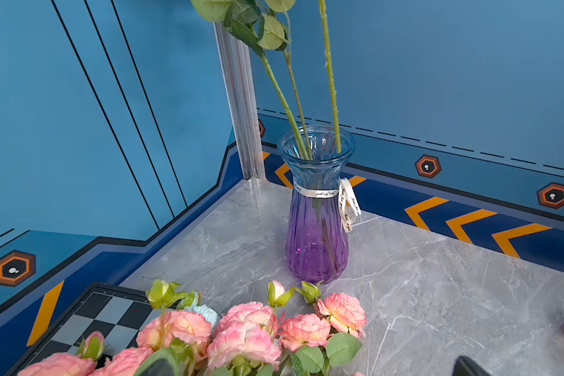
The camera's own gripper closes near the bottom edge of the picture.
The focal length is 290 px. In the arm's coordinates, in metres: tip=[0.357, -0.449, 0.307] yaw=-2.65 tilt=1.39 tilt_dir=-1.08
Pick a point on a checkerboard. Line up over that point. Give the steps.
Checkerboard: at (99, 326)
Spot straight below the gripper: below the image
Error right in the image: about -0.293 m
Error up in the image: about 0.175 m
Image right, in the arm's axes = (cos(yaw), sin(yaw)) = (cos(-2.65), sin(-2.65)) = (-0.882, -0.472)
Image up, in the arm's axes = (-sin(yaw), cos(yaw)) = (0.472, -0.882)
Move = error right * image right + error up * image up = -0.293 * (-0.882, -0.472) + 0.175 * (0.472, -0.882) = (0.341, -0.016) m
Goal = tip + move = (0.357, -0.449) + (0.341, -0.016) = (0.698, -0.465) m
Distance to move = sqrt(0.341^2 + (-0.016)^2) = 0.341 m
Already lined up (within 0.02 m)? 0.341 >= 0.02, so no
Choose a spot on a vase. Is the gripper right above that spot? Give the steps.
Vase: at (317, 235)
Spot straight below the gripper: below the image
Error right in the image: about 0.002 m
Error up in the image: about 0.268 m
Image right, in the arm's axes = (cos(yaw), sin(yaw)) = (cos(-2.65), sin(-2.65)) = (-0.882, -0.472)
Image up, in the arm's axes = (-sin(yaw), cos(yaw)) = (0.472, -0.882)
Move = error right * image right + error up * image up = 0.002 * (-0.882, -0.472) + 0.268 * (0.472, -0.882) = (0.125, -0.237) m
Goal = tip + move = (0.357, -0.449) + (0.125, -0.237) = (0.482, -0.686) m
Distance to move = sqrt(0.125^2 + (-0.237)^2) = 0.268 m
Lined up (within 0.02 m)? 0.268 >= 0.02, so no
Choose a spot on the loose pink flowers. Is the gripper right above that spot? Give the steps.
Loose pink flowers: at (245, 340)
Spot straight below the gripper: below the image
Error right in the image: about -0.071 m
Error up in the image: about 0.109 m
Image right, in the arm's axes = (cos(yaw), sin(yaw)) = (cos(-2.65), sin(-2.65)) = (-0.882, -0.472)
Image up, in the arm's axes = (-sin(yaw), cos(yaw)) = (0.472, -0.882)
Move = error right * image right + error up * image up = -0.071 * (-0.882, -0.472) + 0.109 * (0.472, -0.882) = (0.114, -0.063) m
Goal = tip + move = (0.357, -0.449) + (0.114, -0.063) = (0.471, -0.512) m
Distance to move = sqrt(0.114^2 + (-0.063)^2) = 0.130 m
Lined up (within 0.02 m)? 0.130 >= 0.02, so no
